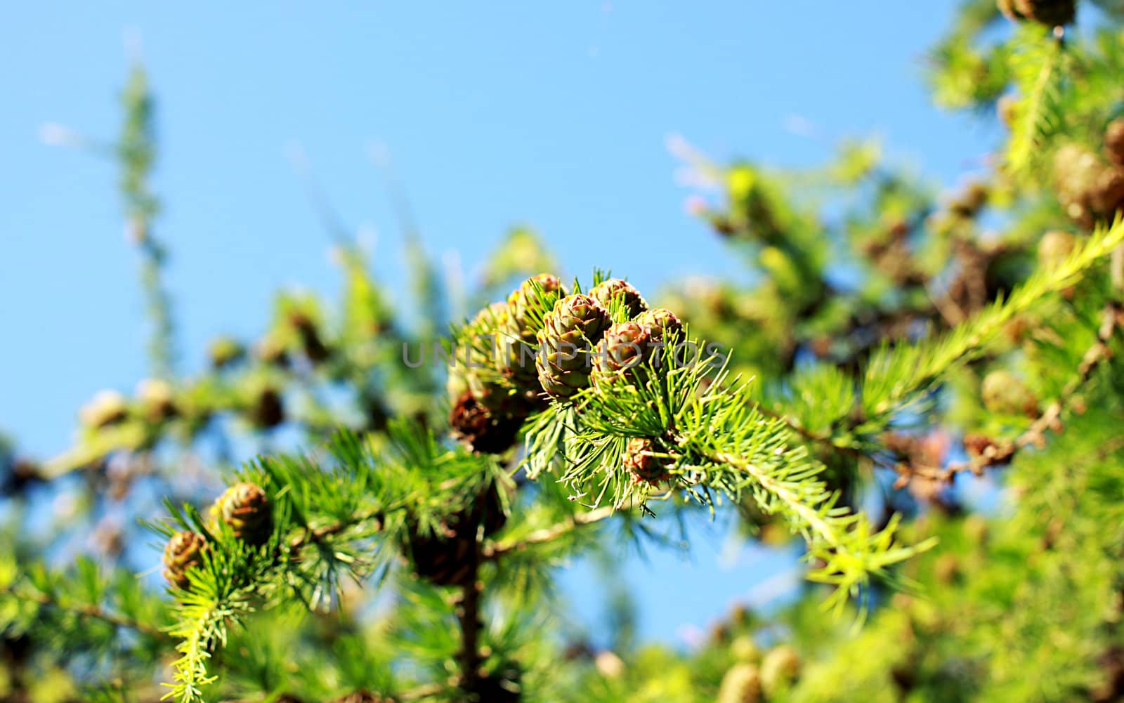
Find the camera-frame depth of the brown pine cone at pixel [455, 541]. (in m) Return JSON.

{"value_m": 0.273}

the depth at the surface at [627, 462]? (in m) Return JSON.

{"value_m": 0.214}

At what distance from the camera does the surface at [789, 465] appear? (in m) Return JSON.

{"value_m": 0.214}

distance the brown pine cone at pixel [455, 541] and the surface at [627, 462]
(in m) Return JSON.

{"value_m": 0.077}

